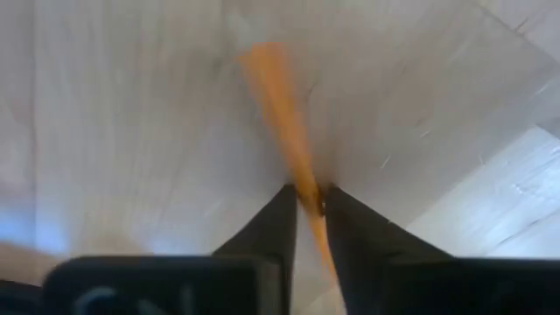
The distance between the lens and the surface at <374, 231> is 7.2 centimetres.
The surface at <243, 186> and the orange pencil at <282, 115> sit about 3.0 centimetres from each other.
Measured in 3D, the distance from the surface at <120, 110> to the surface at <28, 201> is 5.5 centimetres.
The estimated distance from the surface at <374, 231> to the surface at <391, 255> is 1.1 centimetres.
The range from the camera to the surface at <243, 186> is 9.6 centimetres.
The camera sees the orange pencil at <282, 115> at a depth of 8.1 centimetres.
